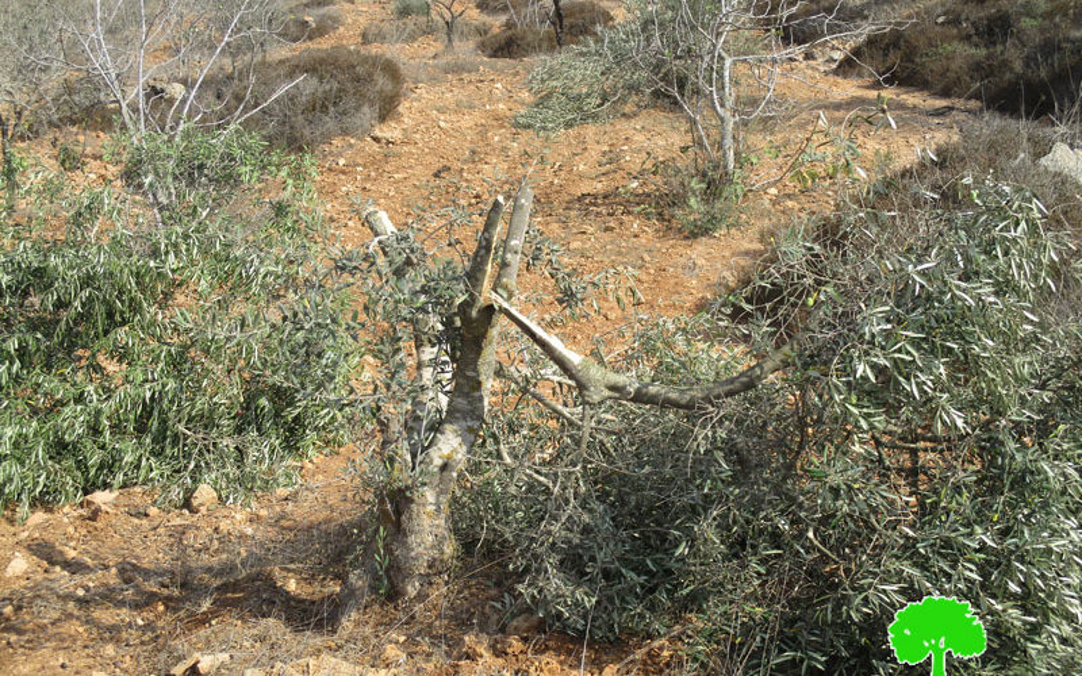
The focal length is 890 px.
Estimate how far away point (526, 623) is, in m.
3.373
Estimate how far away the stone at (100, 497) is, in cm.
493.4
